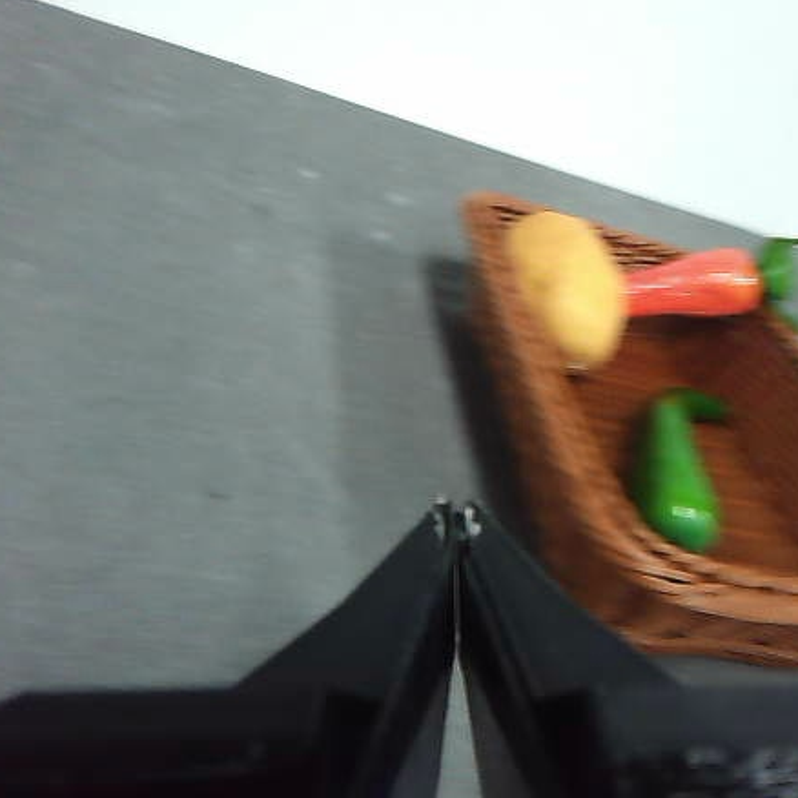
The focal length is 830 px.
If image x increased to the left instead, would the x of the potato minus the x of the carrot be positive or negative?
Positive
If you edit the photo so the carrot and the potato trade places, would the carrot then be on the left or right of the potato?
Left
If you slide a card upward over the picture from the bottom, which of the green pepper at (671,470) or the carrot disappears later?
The carrot
